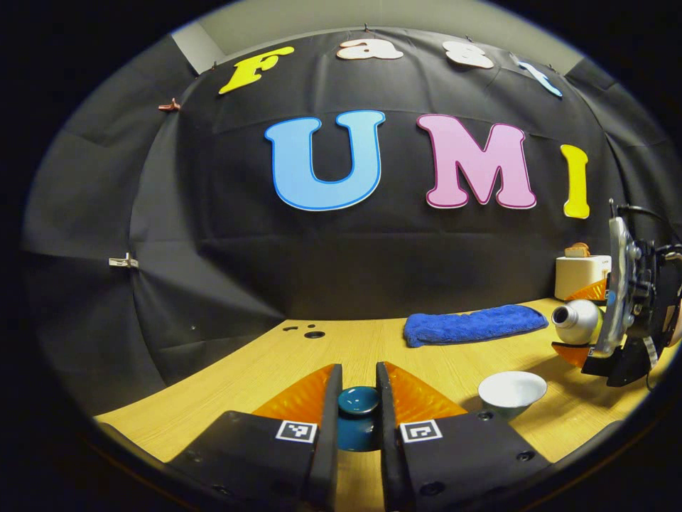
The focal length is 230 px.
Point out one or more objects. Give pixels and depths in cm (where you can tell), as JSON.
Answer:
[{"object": "teacup lid", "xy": [358, 400], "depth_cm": 10.0}, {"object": "counter", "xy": [260, 376], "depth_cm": 32.9}, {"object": "water bottle", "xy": [576, 321]}]

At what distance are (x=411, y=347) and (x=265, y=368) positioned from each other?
0.305 metres

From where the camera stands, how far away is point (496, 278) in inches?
22.78

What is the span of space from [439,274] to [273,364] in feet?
1.631

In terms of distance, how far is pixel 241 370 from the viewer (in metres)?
0.344

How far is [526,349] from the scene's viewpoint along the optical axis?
0.297 metres

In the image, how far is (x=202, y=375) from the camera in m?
0.304

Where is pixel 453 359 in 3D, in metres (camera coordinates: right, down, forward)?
(0.203, 0.217, 0.347)

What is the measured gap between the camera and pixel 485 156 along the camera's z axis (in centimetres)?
51.5

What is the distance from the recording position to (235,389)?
0.895 feet

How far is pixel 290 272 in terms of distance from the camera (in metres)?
0.652

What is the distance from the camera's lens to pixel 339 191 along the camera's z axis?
58.0 centimetres

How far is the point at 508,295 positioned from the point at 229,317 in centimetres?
89.2

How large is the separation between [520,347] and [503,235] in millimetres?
390

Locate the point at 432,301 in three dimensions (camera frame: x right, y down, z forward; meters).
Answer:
(0.263, 0.151, 0.619)

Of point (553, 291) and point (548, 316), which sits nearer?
point (548, 316)

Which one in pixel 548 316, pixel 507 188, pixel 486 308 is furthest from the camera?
pixel 486 308

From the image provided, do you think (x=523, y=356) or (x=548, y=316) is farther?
(x=548, y=316)
